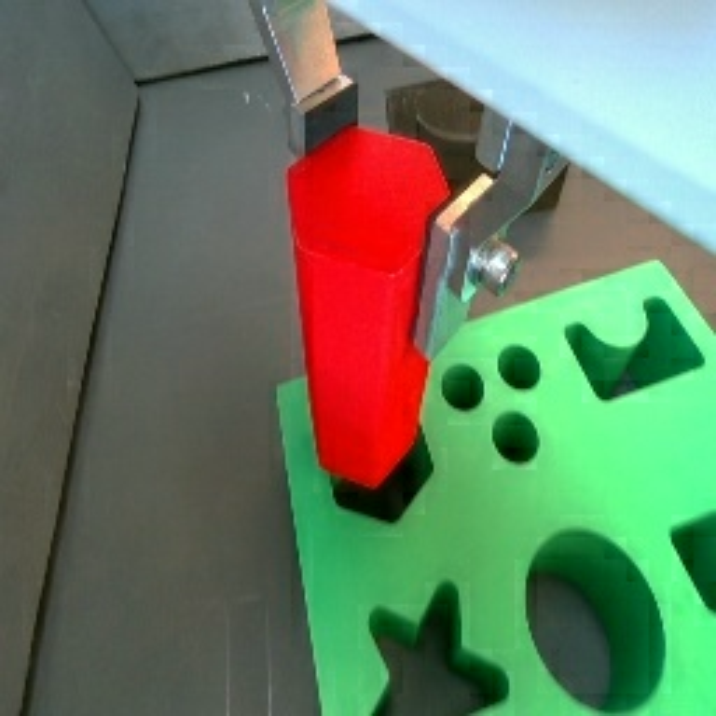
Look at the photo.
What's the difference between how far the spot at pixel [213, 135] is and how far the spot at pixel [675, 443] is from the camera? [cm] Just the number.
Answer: 22.1
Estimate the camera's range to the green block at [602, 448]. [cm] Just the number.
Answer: 20.2
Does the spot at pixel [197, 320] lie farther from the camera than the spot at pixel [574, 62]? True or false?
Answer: true
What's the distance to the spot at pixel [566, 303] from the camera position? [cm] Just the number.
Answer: 24.1
